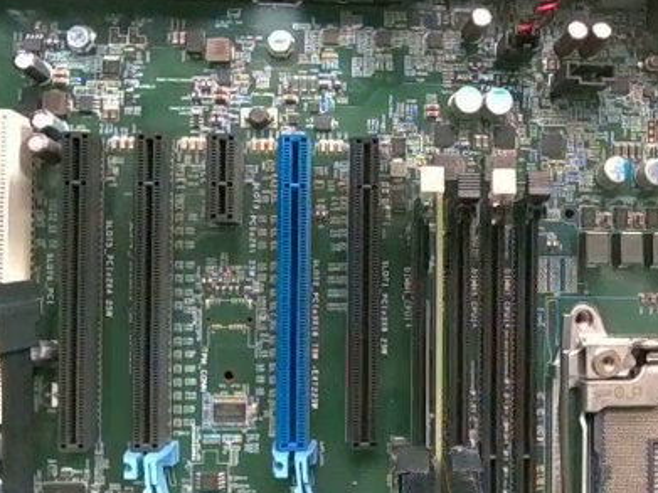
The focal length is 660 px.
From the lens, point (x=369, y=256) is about 19.4 cm away.
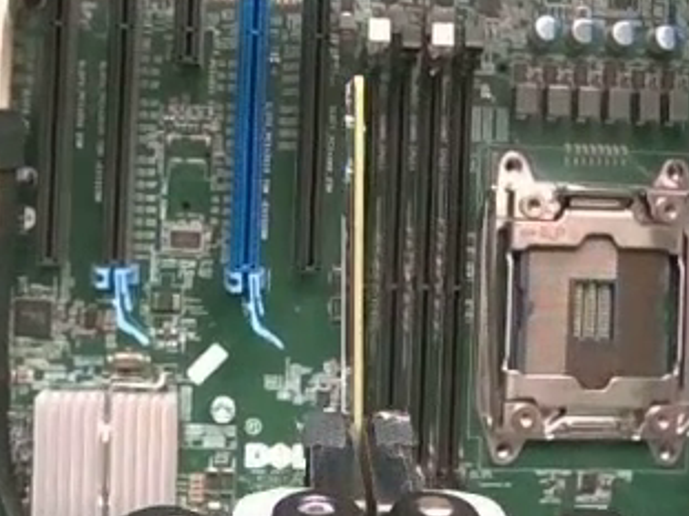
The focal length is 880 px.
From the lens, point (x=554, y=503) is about 30.3 cm away.
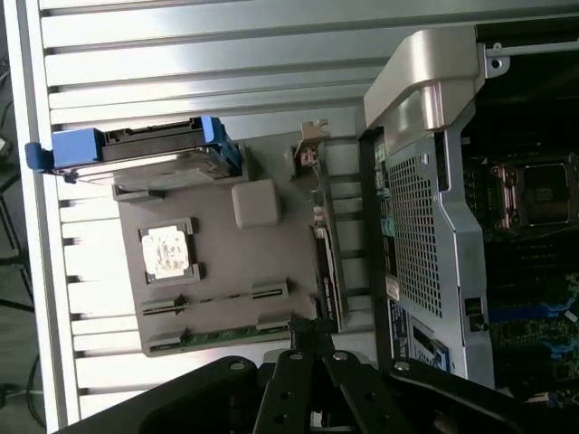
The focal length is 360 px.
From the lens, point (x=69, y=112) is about 36.8 cm away.
